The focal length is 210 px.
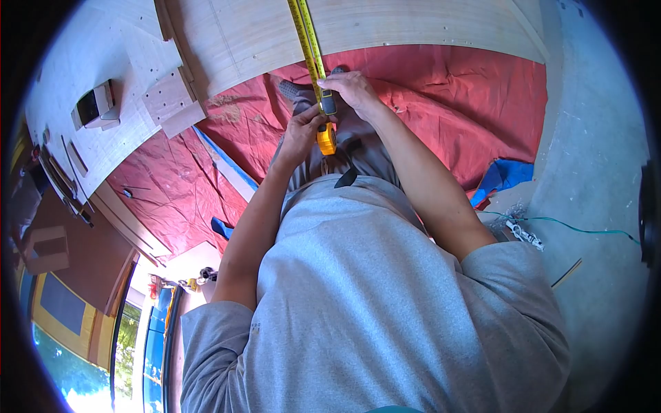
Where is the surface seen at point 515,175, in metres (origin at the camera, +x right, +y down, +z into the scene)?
(2.004, -0.418, 1.644)

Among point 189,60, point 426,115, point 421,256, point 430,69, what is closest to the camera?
point 421,256

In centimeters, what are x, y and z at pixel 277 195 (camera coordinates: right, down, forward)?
(-10.8, -3.7, 41.2)

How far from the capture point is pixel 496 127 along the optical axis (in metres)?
1.230

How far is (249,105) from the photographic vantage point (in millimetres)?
1102

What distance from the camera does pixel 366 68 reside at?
0.991m

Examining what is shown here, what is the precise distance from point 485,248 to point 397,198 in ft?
0.752

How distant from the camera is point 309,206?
37.9 cm

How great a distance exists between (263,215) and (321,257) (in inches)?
6.78

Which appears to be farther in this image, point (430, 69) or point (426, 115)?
point (426, 115)

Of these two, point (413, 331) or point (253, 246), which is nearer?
point (413, 331)

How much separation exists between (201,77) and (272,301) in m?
0.489

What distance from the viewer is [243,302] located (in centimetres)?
28.4

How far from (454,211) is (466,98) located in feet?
4.364

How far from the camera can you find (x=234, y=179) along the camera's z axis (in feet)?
4.844

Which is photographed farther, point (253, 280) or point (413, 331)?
point (253, 280)

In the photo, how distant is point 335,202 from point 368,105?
0.196 meters

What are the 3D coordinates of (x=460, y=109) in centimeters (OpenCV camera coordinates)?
(91.3, -74.0, 116.5)

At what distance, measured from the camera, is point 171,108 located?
1.143 feet

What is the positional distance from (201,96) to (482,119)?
1.737 metres

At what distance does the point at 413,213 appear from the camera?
39.8 centimetres

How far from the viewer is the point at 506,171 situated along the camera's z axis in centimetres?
163.2

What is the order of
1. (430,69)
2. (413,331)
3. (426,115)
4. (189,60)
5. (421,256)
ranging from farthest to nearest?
(426,115)
(430,69)
(189,60)
(421,256)
(413,331)
